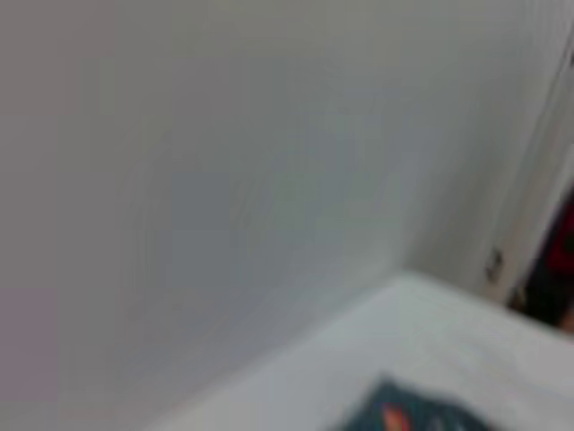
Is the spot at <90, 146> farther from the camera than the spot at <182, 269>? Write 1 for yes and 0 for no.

0

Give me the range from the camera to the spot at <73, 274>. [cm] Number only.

32

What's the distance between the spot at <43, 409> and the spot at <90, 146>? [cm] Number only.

17

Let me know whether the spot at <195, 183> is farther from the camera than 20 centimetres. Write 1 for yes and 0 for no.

1

